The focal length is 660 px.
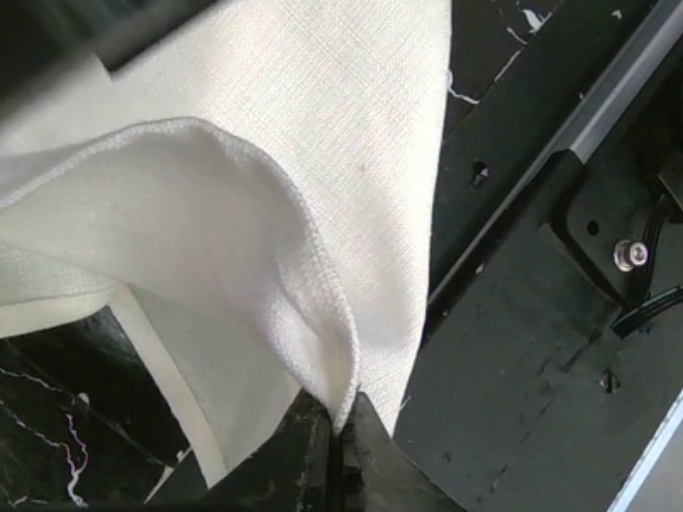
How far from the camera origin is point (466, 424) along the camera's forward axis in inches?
9.87

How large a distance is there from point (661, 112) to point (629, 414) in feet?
0.431

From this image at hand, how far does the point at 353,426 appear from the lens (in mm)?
116

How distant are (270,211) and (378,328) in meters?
0.073

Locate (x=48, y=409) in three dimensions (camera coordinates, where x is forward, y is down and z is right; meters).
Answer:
(0.198, 0.047, -0.089)

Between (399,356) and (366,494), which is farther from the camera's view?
(399,356)

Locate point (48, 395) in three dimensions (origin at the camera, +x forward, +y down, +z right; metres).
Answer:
(0.198, 0.043, -0.089)

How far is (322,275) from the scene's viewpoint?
0.431ft

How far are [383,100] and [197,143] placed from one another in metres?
0.091

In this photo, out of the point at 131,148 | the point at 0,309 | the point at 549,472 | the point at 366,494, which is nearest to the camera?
the point at 366,494

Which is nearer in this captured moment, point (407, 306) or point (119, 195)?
point (119, 195)

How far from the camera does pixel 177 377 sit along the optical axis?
203 millimetres

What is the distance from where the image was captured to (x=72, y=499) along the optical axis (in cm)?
19.8

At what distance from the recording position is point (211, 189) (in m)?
0.137

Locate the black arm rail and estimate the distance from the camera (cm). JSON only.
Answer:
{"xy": [566, 333], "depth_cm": 27.1}

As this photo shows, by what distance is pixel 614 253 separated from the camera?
276 mm

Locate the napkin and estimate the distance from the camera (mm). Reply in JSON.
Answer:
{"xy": [314, 180], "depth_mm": 201}

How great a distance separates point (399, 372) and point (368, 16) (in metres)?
0.107

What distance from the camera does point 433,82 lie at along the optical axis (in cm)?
21.2
